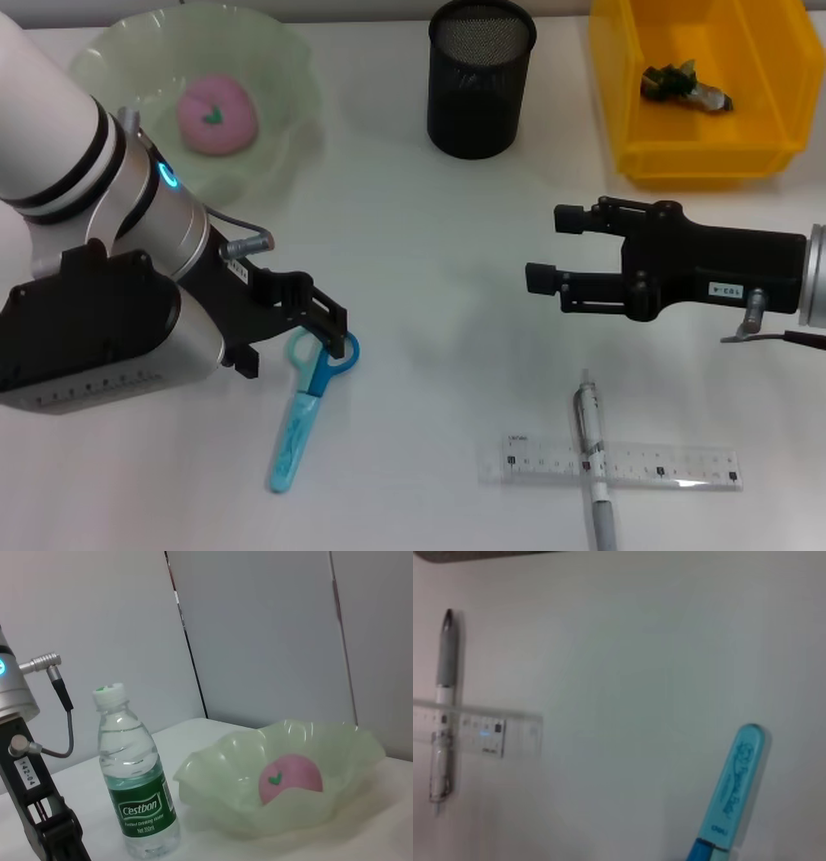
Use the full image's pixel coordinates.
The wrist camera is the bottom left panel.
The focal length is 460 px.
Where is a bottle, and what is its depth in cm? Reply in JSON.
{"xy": [135, 788], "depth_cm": 44.4}
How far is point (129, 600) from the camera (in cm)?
84.9
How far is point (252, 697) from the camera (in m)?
0.787
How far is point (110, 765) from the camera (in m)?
0.445
